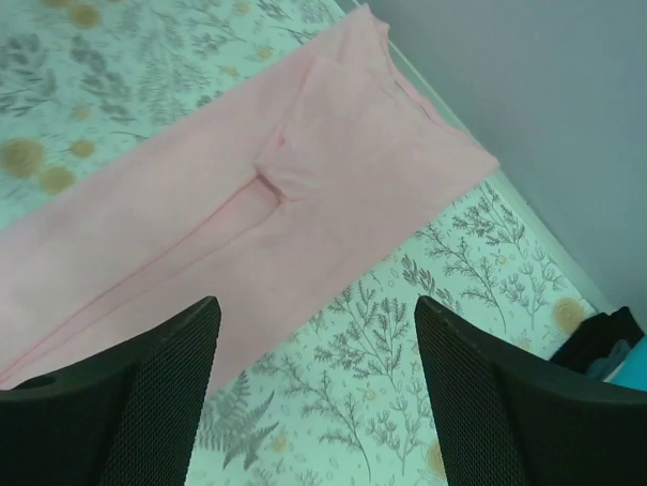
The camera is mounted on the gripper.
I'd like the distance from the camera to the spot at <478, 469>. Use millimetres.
90
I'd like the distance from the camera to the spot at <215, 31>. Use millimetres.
448
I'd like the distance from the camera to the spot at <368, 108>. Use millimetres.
460
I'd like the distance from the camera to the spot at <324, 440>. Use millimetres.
387
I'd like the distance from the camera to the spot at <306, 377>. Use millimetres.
395
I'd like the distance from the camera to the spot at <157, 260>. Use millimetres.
393
